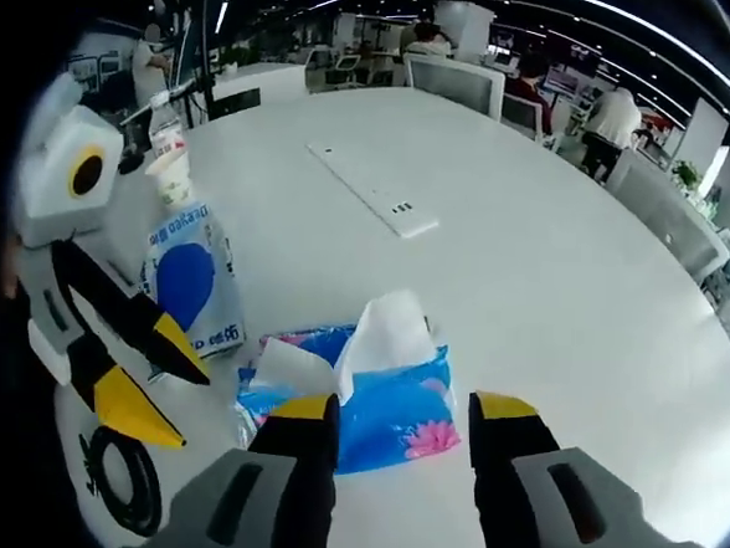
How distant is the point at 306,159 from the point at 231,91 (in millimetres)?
1963

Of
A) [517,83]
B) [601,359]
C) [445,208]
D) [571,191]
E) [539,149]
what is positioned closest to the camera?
[601,359]

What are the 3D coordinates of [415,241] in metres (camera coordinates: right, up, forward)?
(0.055, 0.036, 0.284)

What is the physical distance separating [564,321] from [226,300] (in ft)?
1.106

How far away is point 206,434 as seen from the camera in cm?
15.1

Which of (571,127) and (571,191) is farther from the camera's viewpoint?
(571,127)

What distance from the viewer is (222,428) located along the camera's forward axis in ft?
0.515

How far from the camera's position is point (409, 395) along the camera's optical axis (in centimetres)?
14.8

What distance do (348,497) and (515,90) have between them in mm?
2131

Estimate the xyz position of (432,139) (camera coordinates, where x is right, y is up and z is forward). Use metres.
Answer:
(0.133, 0.280, 0.482)

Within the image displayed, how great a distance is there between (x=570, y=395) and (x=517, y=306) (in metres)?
0.108

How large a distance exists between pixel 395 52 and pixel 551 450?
4.803 meters

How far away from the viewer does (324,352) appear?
0.579 feet

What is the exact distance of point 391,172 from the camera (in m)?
0.381

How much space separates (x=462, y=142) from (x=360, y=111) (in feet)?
0.942

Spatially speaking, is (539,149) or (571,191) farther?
(539,149)

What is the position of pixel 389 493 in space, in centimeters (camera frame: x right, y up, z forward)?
(1.1, -15.0, 13.2)

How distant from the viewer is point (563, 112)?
6.134ft

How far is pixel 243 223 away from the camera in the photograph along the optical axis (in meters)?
0.301

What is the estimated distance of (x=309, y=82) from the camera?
3.525 metres

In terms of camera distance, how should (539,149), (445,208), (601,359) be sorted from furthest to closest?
(539,149), (445,208), (601,359)

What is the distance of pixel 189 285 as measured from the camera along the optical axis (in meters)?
0.225
